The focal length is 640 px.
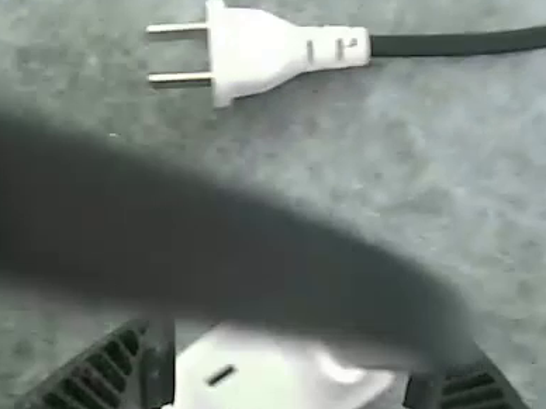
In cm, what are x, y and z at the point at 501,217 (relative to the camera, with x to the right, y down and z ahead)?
(6.0, 0.3, 17.6)

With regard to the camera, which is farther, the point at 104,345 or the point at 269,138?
the point at 269,138

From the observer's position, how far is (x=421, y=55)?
18.5 cm

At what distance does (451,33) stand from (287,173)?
2.44 inches

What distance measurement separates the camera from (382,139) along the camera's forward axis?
0.18m

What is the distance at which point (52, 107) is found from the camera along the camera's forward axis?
17.6 centimetres

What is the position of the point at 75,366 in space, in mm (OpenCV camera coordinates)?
(-34, 28, 105)

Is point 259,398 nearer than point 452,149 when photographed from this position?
Yes

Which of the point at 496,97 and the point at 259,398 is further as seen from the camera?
the point at 496,97

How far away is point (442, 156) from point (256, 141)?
0.05 metres

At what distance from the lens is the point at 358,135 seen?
0.588 ft

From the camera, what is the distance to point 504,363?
0.17 m

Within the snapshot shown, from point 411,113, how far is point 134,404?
0.373 ft

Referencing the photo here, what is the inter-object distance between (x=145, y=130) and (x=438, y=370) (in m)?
0.10

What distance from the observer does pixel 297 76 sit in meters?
0.18

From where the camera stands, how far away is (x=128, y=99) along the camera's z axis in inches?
6.99

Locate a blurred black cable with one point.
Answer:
[49,231]

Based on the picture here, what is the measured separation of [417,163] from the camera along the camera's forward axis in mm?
178
